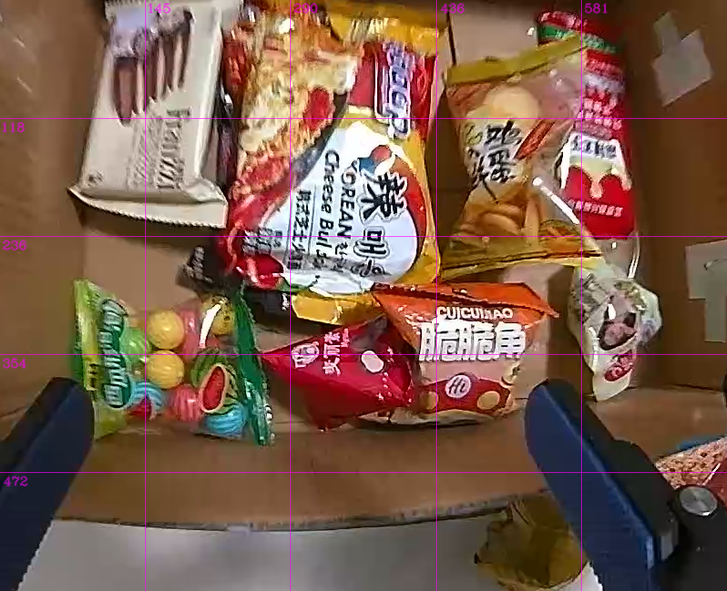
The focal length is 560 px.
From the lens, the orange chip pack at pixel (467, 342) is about 229 mm away.
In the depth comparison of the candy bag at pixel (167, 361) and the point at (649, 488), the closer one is the point at (649, 488).
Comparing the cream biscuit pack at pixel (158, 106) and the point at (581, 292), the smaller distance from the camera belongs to the cream biscuit pack at pixel (158, 106).
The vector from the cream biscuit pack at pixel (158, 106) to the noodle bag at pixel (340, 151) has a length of 86 mm.
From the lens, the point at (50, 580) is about 245 mm away.
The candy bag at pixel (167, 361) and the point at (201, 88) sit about 121 mm from each other.
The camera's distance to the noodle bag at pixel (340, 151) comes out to 239 mm.
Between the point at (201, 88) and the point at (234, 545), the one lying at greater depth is the point at (234, 545).
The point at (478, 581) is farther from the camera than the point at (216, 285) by 46 mm.
